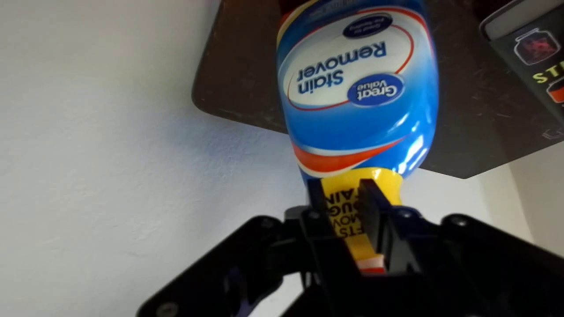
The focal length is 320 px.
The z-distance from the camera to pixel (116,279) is 50.2 cm.
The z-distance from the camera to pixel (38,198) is 49.8 cm.
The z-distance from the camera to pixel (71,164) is 53.4 cm.
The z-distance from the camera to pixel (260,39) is 28.7 cm.
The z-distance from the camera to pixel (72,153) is 54.1 cm.
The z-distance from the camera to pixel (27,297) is 45.3 cm.
